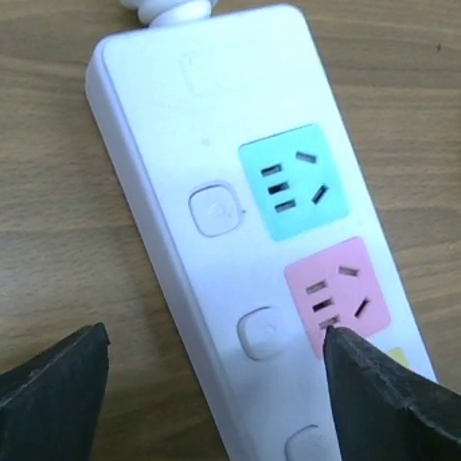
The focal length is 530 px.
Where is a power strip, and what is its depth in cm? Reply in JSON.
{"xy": [215, 110], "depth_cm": 16.8}
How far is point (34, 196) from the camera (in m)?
0.17
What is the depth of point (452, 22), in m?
0.26
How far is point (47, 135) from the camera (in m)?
0.18
